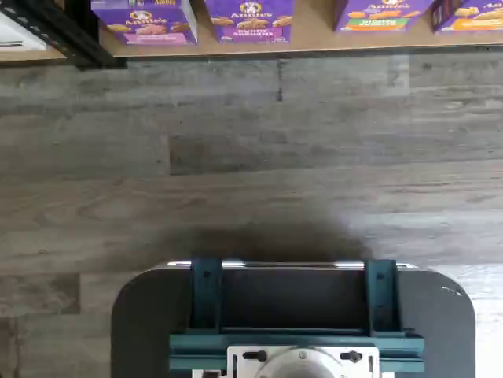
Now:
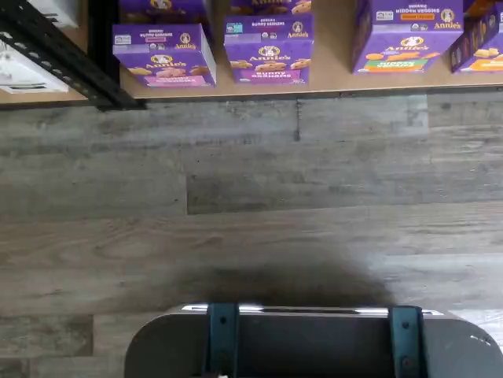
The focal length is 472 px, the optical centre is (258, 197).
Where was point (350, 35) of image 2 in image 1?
out of view
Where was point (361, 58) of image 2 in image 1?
[343, 16]
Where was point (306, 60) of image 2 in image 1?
[289, 17]
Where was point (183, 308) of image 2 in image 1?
[167, 264]
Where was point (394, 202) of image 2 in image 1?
[374, 162]
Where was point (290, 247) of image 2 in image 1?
[272, 207]
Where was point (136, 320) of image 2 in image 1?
[121, 278]
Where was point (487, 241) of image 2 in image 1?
[463, 199]
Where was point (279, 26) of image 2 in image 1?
out of view
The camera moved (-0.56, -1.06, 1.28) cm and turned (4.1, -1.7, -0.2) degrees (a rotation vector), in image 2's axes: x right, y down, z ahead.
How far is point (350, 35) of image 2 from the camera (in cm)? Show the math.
Match in image 1: out of view, so can't triangulate
Estimated depth ~ 92.5 cm
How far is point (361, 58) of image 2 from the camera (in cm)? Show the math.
Match in image 1: (343, 16)
Lens distortion: small
Corrected for the turn = (343, 16) rotated by (-4.1, 1.7, 0.2) degrees = (356, 53)
Parallax in x = 356 - 361 = -5 px, too small to triangulate
Estimated depth ~ 83.3 cm
